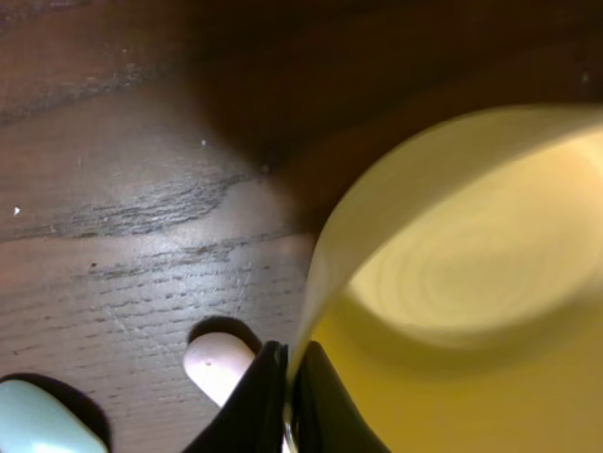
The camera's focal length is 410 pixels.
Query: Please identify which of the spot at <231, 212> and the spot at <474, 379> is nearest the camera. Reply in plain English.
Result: It's the spot at <231, 212>.
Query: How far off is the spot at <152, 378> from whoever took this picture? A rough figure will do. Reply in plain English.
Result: I'd say 14 cm.
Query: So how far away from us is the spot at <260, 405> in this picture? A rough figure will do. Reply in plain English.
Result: It's about 6 cm away.
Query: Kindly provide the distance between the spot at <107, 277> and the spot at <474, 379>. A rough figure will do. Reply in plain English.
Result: Around 12 cm.
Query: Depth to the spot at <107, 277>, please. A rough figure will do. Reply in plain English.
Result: Roughly 12 cm.
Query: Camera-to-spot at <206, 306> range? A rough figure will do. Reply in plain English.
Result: Somewhere near 13 cm.
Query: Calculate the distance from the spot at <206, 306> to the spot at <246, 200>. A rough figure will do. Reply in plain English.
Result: 4 cm or so.
